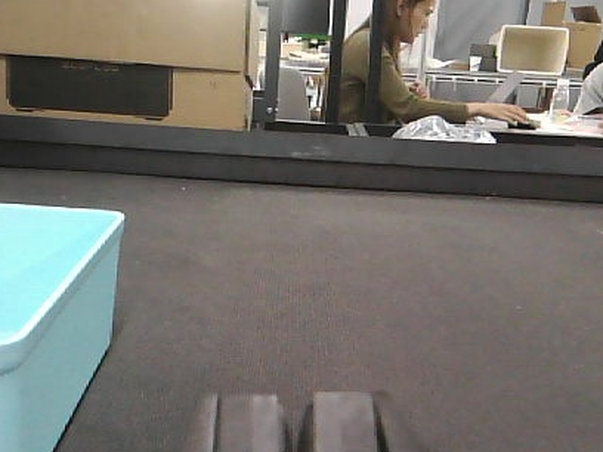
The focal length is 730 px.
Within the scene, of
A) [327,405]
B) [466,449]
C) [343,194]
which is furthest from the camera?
[343,194]

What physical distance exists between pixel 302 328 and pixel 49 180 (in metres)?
0.580

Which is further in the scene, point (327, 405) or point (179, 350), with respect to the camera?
point (179, 350)

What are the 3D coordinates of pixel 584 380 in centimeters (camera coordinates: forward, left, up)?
(53.0, -20.4, -11.2)

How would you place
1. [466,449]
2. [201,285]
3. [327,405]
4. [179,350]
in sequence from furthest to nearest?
[201,285] → [179,350] → [466,449] → [327,405]

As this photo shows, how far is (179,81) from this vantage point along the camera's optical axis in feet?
3.591

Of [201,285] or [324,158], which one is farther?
[324,158]

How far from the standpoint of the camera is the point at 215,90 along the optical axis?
43.44 inches

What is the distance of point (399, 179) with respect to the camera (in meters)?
1.088

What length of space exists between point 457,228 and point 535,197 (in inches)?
9.57

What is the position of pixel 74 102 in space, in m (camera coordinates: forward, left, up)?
(1.088, 0.336, 0.183)

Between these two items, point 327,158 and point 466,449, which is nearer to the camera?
point 466,449

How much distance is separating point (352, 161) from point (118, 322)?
22.61 inches

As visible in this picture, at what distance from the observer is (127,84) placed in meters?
1.087

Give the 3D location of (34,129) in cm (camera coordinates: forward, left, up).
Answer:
(106.6, 38.7, 14.0)

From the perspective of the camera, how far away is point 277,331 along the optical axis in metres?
0.581

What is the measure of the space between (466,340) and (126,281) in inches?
12.07

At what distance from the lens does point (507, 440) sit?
1.463 feet

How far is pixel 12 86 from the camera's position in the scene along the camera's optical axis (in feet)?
3.524

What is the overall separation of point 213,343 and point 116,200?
45.0cm

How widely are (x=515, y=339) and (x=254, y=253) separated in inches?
11.40

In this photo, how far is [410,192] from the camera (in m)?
1.075

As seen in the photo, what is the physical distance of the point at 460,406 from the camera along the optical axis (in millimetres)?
481
